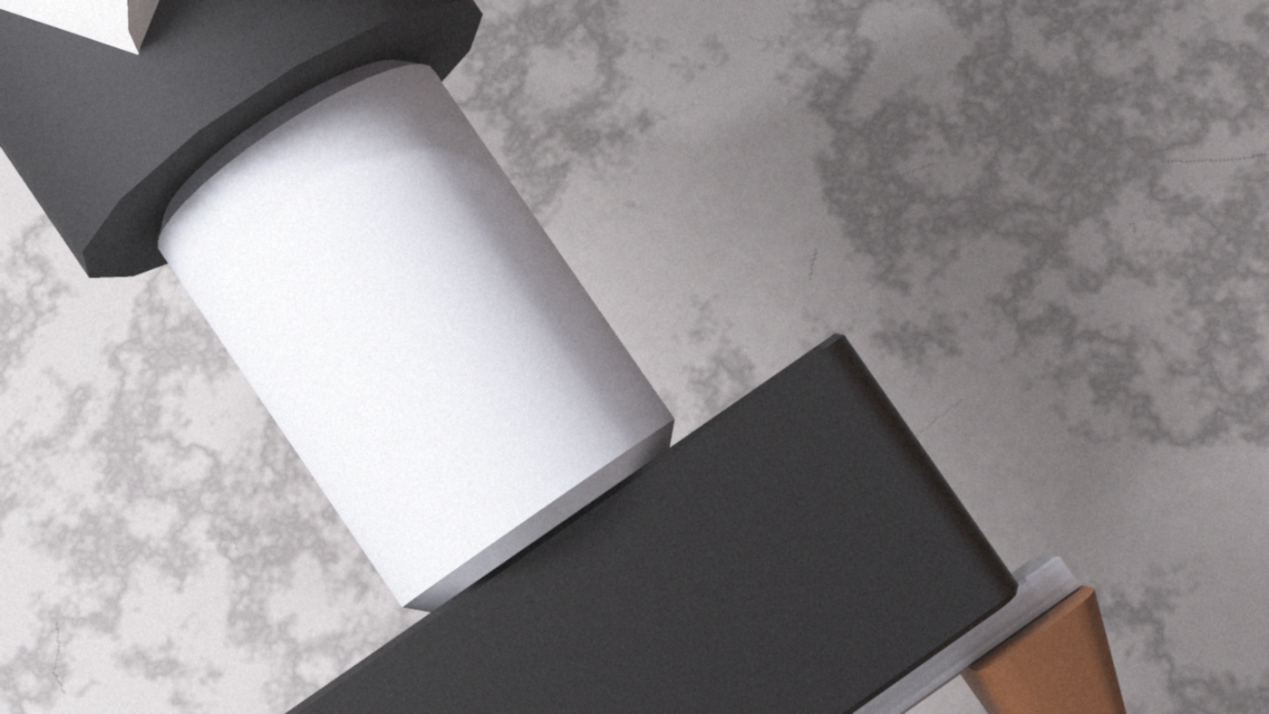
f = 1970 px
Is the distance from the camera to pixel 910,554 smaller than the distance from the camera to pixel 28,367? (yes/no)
yes
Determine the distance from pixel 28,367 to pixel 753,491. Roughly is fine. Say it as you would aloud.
twenty-six centimetres
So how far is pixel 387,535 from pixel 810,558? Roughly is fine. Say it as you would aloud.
six centimetres
